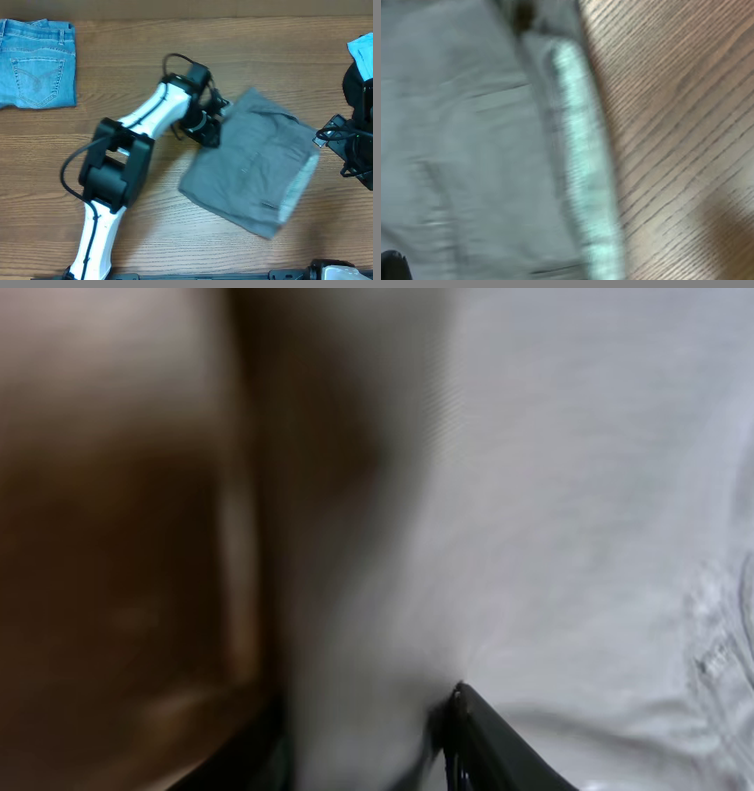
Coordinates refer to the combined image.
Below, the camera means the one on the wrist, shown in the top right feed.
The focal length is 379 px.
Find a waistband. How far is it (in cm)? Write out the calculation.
Position in the image: (582, 172)
Edge pixels: (568, 189), (613, 183)
Size in pixels = sqrt((613 - 568)^2 + (189 - 183)^2) = 45 px
Actual size: about 3.7 cm
Depth = focal length * actual size / size in pixels = 379 * 3.7 / 45 = 31.2 cm
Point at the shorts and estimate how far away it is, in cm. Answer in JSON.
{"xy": [427, 136], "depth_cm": 30.1}
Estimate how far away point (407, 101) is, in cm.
29.7
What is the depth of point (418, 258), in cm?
32.9
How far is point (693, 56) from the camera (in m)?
0.276
